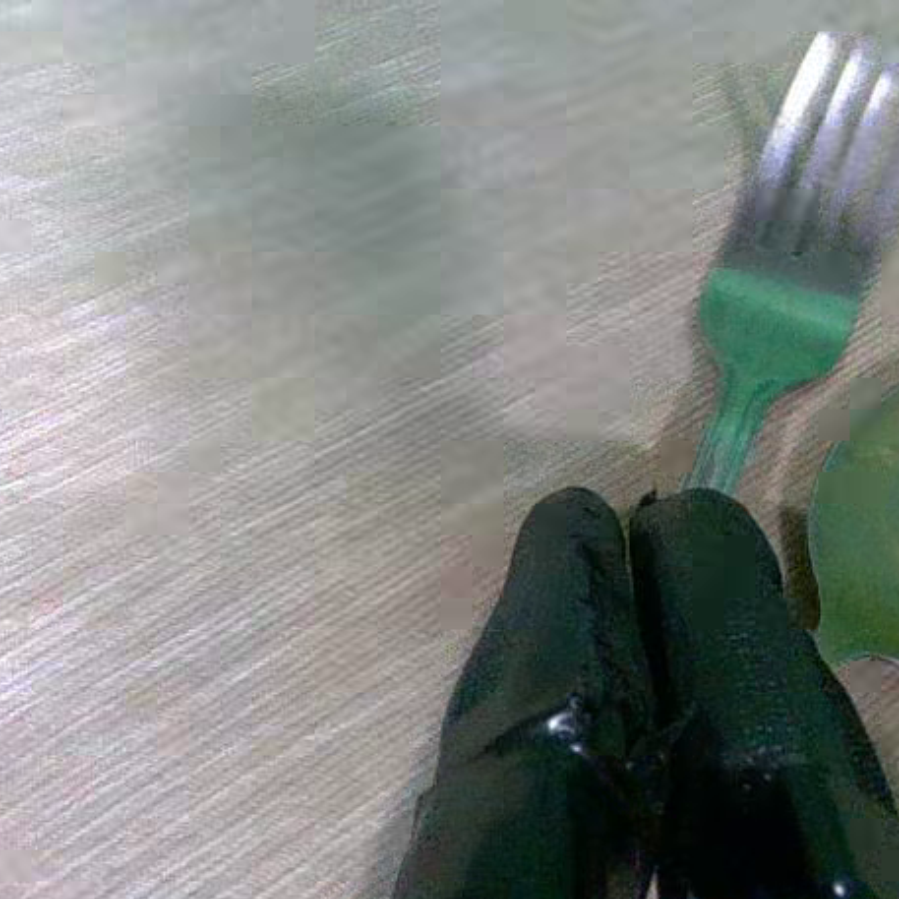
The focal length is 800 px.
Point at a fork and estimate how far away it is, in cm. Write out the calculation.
Location: (831, 191)
Endpoints: (725, 240), (863, 298)
Apparent span = sqrt((863 - 725)^2 + (298 - 240)^2) = 150 px
True span: about 2.3 cm
Distance from the camera = focal length * true span / apparent span = 800 * 2.3 / 150 = 12.3 cm
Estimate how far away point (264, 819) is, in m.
0.093
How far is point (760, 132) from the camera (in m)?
0.137
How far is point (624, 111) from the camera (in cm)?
14.0
